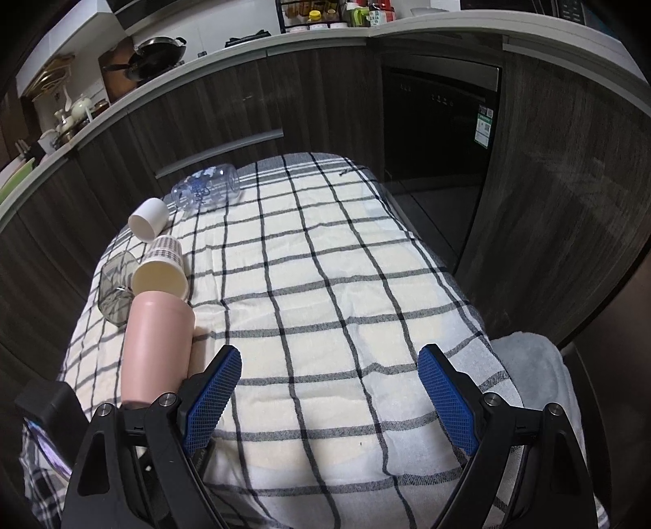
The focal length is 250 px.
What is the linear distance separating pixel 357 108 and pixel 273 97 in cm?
32.4

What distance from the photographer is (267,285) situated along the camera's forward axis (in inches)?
11.00

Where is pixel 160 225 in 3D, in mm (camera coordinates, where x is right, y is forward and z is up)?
(-307, 374, 98)

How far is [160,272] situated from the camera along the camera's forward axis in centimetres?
24.2

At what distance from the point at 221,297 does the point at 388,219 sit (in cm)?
23.8

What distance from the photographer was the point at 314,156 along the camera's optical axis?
0.493 m

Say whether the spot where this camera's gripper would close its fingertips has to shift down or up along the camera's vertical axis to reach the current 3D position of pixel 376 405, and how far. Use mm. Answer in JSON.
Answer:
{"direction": "down", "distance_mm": 64}

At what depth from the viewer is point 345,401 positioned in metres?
0.188

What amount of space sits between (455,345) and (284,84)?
3.153ft

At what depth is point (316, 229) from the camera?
0.331 m

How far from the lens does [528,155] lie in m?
0.279

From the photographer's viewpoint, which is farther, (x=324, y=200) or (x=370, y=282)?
(x=324, y=200)

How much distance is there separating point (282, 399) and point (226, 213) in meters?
0.323

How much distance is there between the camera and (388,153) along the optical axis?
91.9 centimetres

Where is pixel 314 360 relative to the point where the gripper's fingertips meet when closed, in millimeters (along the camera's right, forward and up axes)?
(-14, 86, -36)

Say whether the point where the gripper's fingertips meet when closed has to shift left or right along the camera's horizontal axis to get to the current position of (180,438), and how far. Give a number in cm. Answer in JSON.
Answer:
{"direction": "left", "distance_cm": 4.7}

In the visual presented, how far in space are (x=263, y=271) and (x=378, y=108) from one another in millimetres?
896

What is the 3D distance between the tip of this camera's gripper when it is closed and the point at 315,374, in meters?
0.091

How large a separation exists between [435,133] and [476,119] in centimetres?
19.0

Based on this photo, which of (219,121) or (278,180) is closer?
(278,180)

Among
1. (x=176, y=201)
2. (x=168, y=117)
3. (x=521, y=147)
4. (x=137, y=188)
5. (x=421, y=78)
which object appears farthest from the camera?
(x=137, y=188)

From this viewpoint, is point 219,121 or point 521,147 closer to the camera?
point 521,147

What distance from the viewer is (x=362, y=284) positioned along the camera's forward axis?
0.864 ft

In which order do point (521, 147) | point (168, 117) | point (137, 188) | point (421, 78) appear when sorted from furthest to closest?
point (137, 188), point (168, 117), point (421, 78), point (521, 147)

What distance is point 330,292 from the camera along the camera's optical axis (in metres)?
0.262

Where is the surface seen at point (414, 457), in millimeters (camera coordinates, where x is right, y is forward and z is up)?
(61, 137, -126)

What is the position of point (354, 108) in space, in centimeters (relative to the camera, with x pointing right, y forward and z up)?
(10.1, 81.7, 67.0)
